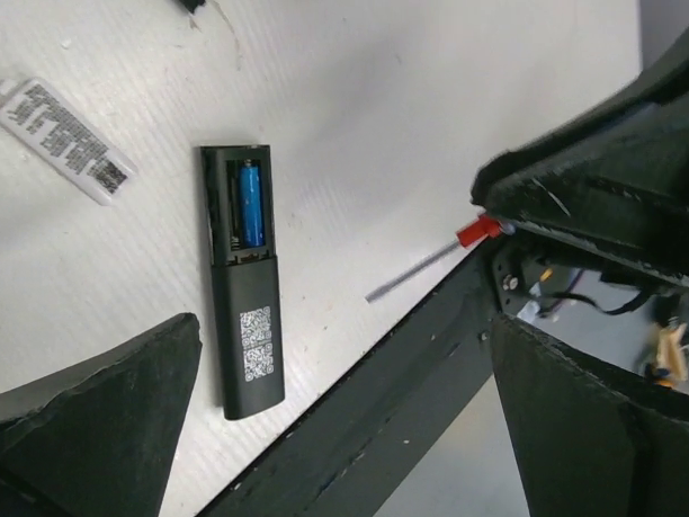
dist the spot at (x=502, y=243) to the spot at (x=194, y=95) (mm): 300
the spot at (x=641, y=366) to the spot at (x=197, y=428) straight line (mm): 750
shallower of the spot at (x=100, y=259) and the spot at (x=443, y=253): spot at (x=100, y=259)
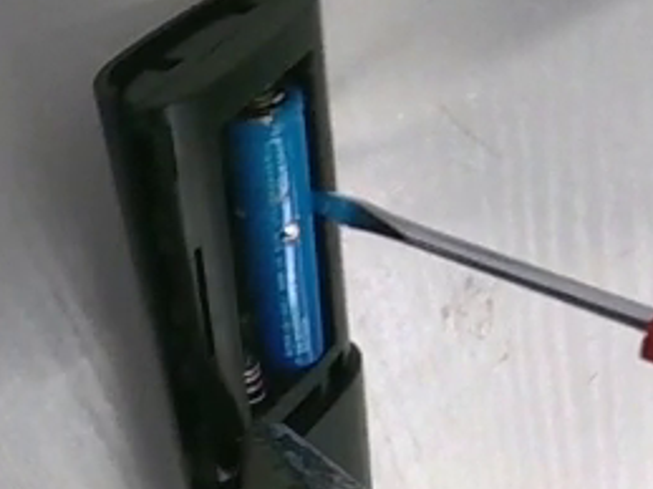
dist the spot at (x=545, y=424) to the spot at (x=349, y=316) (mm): 55
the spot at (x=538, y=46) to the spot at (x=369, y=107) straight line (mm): 27
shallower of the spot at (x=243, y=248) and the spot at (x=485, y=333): spot at (x=243, y=248)
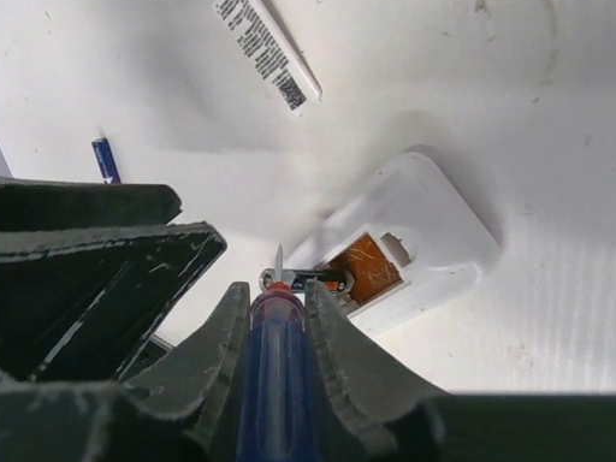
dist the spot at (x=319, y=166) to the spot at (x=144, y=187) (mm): 79
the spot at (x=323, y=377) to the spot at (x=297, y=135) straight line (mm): 150
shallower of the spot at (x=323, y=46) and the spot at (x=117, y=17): spot at (x=323, y=46)
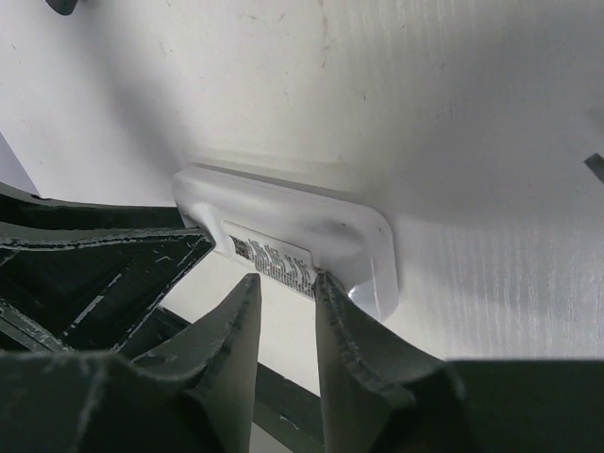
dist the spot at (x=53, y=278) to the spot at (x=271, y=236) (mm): 94
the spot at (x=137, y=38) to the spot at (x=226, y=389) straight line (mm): 181
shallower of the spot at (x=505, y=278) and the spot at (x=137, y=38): spot at (x=505, y=278)
